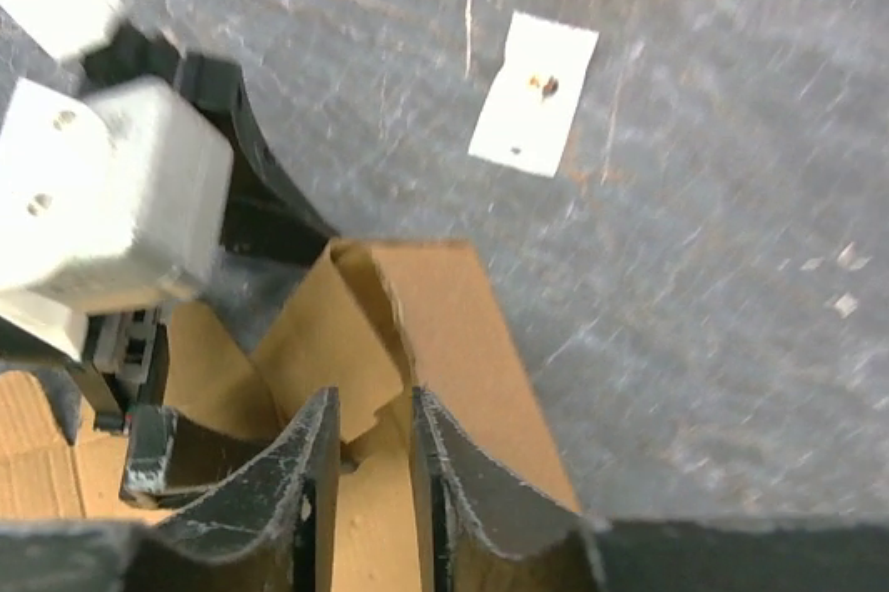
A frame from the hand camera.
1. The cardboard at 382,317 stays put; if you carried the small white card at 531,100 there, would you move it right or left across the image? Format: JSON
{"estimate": "left"}
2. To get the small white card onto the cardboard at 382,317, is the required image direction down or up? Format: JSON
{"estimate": "down"}
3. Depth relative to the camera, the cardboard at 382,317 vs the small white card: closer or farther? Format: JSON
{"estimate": "closer"}
